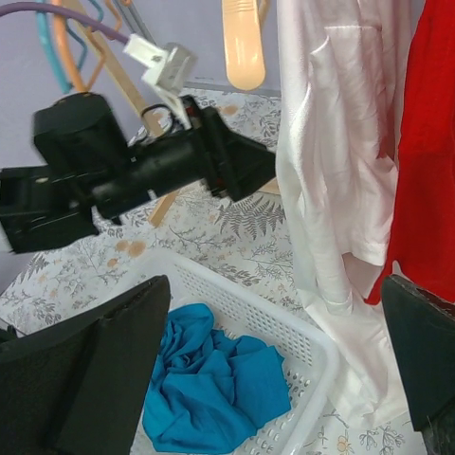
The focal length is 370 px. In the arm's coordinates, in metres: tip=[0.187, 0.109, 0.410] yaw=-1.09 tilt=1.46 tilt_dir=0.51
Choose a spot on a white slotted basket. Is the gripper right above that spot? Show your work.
White slotted basket: pixel (243, 313)
Spot straight below the gripper: (363, 413)
Error right in the picture ≈ -0.149 m
Error up in the picture ≈ 0.130 m
Picture right, in the arm's axes = (cos(yaw), sin(yaw)) = (cos(-1.09), sin(-1.09)) = (0.462, -0.887)
Picture up, in the arm's axes = (-sin(yaw), cos(yaw)) = (0.887, 0.462)
Move = error right × picture right + error up × picture up = -0.149 × (0.462, -0.887) + 0.130 × (0.887, 0.462) = (0.046, 0.192) m
Target = tip + move = (0.187, 0.109) + (0.046, 0.192) = (0.233, 0.301) m
Length of the move = √(0.046² + 0.192²) = 0.197 m
Lined up (within 0.02 m)? 0.197 ≥ 0.02, so no
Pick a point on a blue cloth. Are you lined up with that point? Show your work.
Blue cloth: pixel (218, 388)
Spot straight below the gripper: (363, 413)
Error right in the picture ≈ -0.168 m
Error up in the picture ≈ 0.024 m
Picture right, in the arm's axes = (cos(yaw), sin(yaw)) = (cos(-1.09), sin(-1.09)) = (0.462, -0.887)
Picture up, in the arm's axes = (-sin(yaw), cos(yaw)) = (0.887, 0.462)
Move = error right × picture right + error up × picture up = -0.168 × (0.462, -0.887) + 0.024 × (0.887, 0.462) = (-0.056, 0.160) m
Target = tip + move = (0.187, 0.109) + (-0.056, 0.160) = (0.131, 0.269) m
Length of the move = √((-0.056)² + 0.160²) = 0.170 m
Lined up (within 0.02 m)? 0.170 ≥ 0.02, so no
